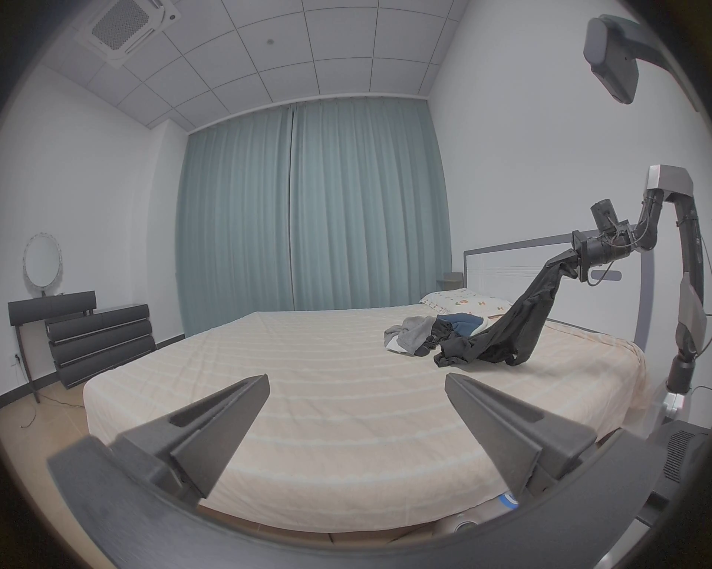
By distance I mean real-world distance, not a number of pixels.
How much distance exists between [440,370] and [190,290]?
8.938ft

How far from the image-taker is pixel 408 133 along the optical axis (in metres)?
1.84

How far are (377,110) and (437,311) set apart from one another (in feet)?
7.78

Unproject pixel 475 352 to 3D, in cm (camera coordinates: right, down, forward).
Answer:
(35.8, 20.2, 49.7)

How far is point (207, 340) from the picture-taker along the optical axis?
2.787 feet

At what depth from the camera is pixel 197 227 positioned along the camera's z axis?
189.2 centimetres

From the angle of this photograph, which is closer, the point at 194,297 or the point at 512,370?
the point at 512,370

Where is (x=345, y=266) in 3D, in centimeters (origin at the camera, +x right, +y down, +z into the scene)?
(-10.1, -17.4, 191.8)

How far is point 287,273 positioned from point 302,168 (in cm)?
115.7

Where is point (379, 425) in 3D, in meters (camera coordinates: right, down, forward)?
(0.050, 0.297, 0.346)

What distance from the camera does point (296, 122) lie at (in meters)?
1.81

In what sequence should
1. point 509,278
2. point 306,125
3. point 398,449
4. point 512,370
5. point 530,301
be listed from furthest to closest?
1. point 306,125
2. point 509,278
3. point 512,370
4. point 530,301
5. point 398,449

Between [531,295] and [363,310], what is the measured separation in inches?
49.04

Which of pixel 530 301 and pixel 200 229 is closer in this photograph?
pixel 530 301

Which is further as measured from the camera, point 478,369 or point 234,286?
point 234,286

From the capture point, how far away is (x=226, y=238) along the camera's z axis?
6.229ft

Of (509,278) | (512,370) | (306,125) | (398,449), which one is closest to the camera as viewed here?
(398,449)

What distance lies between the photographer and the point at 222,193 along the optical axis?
186.3cm

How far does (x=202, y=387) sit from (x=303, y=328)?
0.66 metres

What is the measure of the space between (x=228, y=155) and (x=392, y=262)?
2.38 metres

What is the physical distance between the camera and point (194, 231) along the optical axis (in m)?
1.90

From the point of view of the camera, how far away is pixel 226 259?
1914 millimetres

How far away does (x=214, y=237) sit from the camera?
1.90 m
